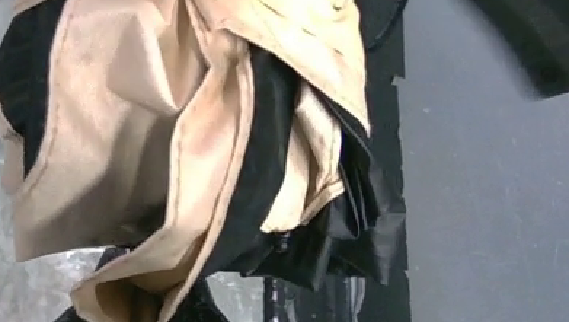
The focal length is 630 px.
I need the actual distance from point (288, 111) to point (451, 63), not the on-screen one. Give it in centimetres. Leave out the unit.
46.2
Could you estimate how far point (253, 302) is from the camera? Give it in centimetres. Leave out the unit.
39.5
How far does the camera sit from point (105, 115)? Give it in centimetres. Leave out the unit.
8.8
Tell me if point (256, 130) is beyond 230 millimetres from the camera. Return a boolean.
False
